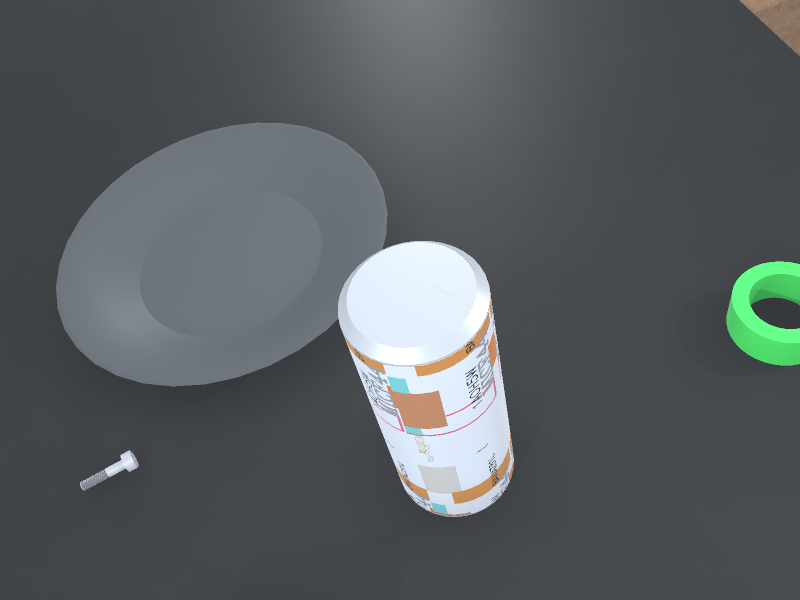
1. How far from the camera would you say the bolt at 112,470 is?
That's 16.4 inches.
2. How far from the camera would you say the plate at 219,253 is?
That's 19.5 inches.
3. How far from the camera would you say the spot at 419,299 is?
That's 11.2 inches.
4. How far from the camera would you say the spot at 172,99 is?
That's 23.6 inches.
